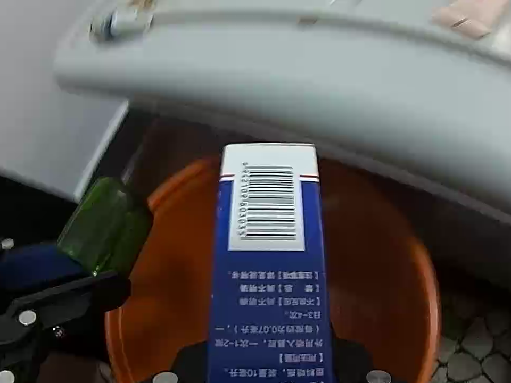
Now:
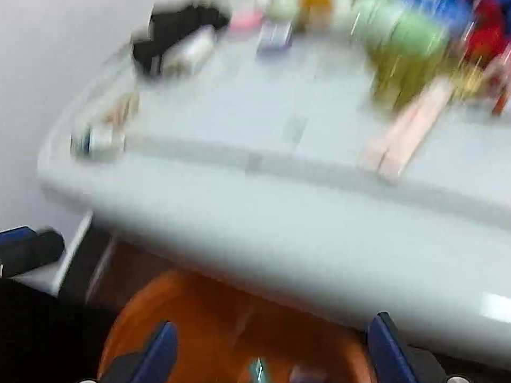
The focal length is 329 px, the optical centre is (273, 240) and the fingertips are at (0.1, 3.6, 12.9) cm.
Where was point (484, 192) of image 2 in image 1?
out of view
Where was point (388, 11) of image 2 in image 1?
out of view
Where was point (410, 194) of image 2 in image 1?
[491, 63]
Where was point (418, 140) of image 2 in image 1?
[497, 11]
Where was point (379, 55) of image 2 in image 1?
out of view
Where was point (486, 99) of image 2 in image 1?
out of view
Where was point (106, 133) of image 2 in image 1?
[130, 12]
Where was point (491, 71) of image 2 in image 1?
out of view
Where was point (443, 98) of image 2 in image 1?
out of view
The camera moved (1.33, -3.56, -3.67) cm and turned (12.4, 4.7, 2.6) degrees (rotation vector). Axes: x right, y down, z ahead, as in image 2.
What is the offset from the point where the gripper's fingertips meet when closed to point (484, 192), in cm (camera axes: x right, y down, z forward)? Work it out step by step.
In image 1: out of view, so can't triangulate
Depth by eye ≈ 16.1 cm
Right of the camera ≈ 12.2 cm
Down from the camera ≈ -2.8 cm
Offset = (right, down, depth) - fingertips = (12.2, -2.8, 16.1) - (0.1, 3.6, 12.9) = (12.1, -6.4, 3.2) cm
Between the fingers? no
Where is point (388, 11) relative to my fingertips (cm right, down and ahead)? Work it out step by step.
In image 1: out of view, so can't triangulate
Depth by eye ≈ 20.1 cm
Right of the camera ≈ 9.1 cm
Down from the camera ≈ -18.1 cm
Offset = (right, down, depth) - fingertips = (9.1, -18.1, 20.1) - (0.1, 3.6, 12.9) = (9.0, -21.7, 7.2) cm
Between the fingers? no
